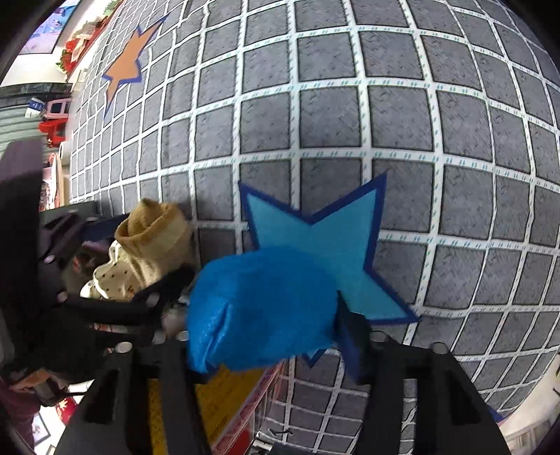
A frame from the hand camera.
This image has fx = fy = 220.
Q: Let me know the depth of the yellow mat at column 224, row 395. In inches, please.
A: 3.9
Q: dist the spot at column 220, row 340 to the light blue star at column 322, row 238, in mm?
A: 76
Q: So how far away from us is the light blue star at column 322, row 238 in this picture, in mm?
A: 120
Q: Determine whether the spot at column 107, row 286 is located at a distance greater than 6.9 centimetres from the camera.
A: Yes.
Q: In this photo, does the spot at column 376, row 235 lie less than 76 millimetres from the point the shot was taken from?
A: No.
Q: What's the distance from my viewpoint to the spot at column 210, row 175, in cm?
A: 13.8
